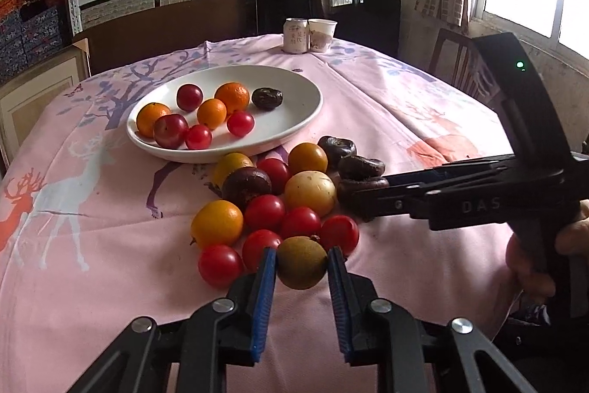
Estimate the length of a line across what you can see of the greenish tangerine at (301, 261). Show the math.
Actual size ≈ 2.6 cm
Edge pixels: (300, 236), (303, 289)
Size in the image = √((303 − 300)² + (289 − 236)²) = 53 px
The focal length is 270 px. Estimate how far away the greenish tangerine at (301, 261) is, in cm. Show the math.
Depth = focal length × actual size ÷ size in the image = 270 × 2.6 ÷ 53 = 13.2 cm
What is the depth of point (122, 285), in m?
0.161
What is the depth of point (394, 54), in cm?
156.2
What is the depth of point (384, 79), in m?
0.487
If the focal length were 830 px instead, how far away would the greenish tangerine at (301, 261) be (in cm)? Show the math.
Depth = focal length × actual size ÷ size in the image = 830 × 2.6 ÷ 53 = 40.7 cm
